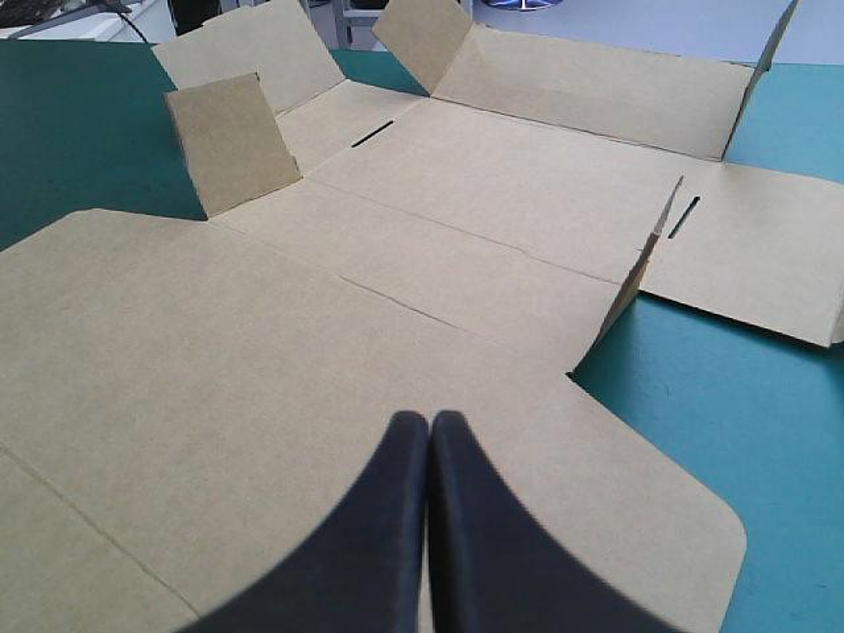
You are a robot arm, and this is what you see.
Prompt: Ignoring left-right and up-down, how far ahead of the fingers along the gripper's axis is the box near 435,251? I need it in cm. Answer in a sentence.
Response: The remaining forward travel before the fingers are even with the box near 435,251 is 31.9 centimeters.

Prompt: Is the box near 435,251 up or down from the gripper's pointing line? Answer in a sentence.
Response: To aim directly at the box near 435,251, the end effector must shift, in its own frame, down.

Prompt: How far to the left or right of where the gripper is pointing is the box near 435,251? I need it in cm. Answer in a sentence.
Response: The lateral offset of the box near 435,251 from the gripper fingertips is 0.8 centimeters right.

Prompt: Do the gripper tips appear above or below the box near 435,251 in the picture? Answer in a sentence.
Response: In the picture, the gripper tips are below the box near 435,251.

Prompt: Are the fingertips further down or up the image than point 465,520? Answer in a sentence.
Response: In the image, the fingertips appear further up.

